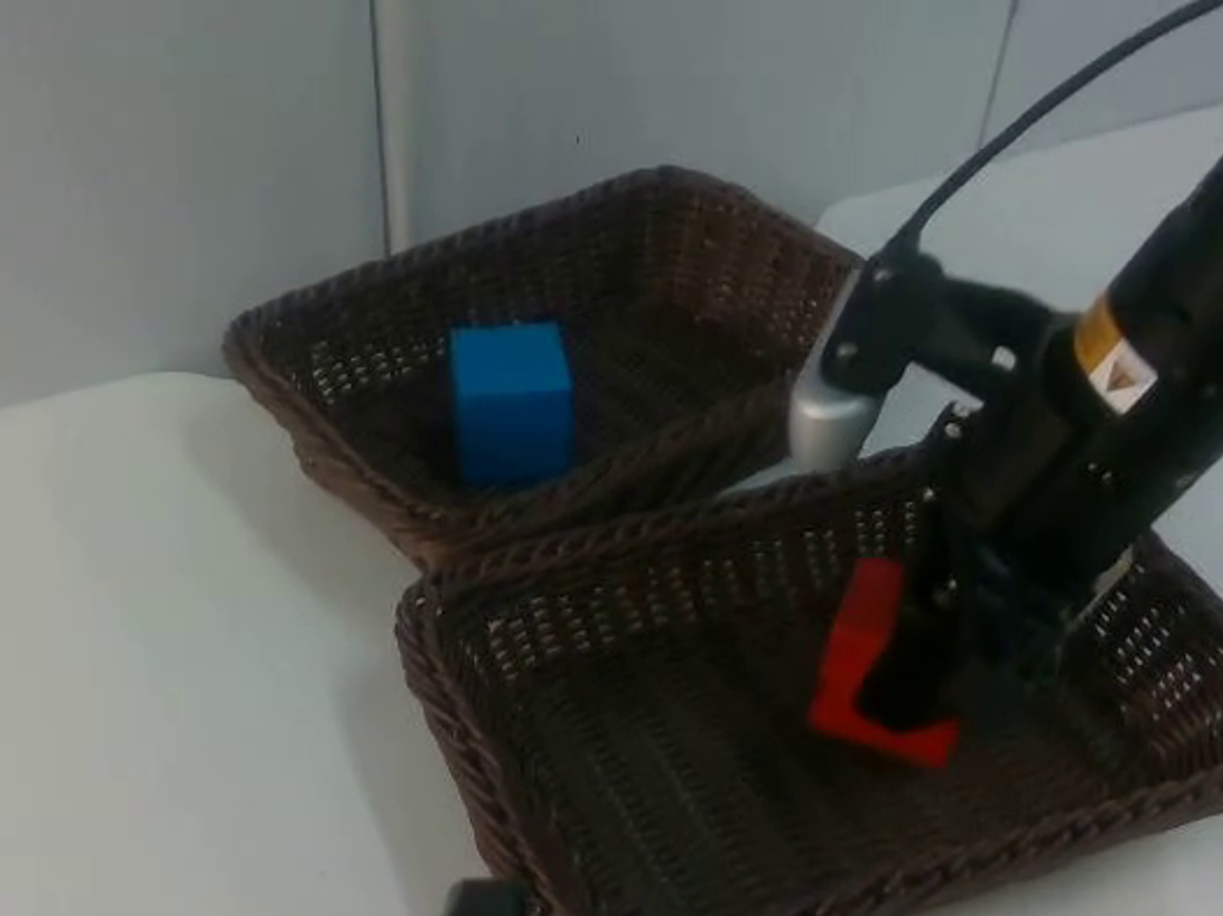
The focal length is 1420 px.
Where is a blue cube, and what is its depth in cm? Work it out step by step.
Position in the image: (512, 377)
Edge pixels: (453, 409), (569, 402)
Span in pixels = √((569 - 453)² + (409 - 402)²) = 116 px
Actual span ≈ 5.1 cm
Distance = focal length × actual span / span in pixels = 1420 × 5.1 / 116 = 62.4 cm
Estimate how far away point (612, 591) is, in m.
0.56
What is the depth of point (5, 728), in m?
0.57
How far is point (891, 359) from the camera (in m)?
0.42
